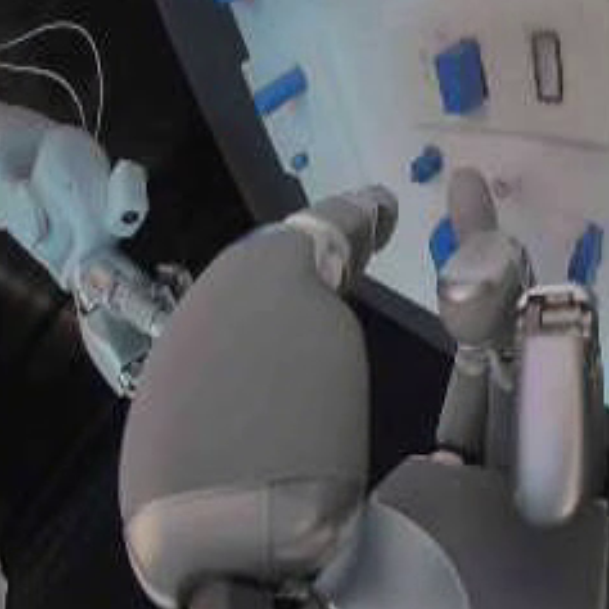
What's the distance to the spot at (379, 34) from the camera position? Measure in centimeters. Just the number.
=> 16.4
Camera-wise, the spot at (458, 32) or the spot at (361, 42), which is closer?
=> spot at (458, 32)
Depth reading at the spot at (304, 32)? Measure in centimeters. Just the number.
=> 21.9
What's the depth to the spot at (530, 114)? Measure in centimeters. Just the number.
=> 11.3
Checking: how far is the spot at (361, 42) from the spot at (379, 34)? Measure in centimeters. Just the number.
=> 1.8
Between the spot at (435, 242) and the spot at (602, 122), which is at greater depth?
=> spot at (435, 242)
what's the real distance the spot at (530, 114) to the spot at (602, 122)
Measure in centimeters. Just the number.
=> 3.2
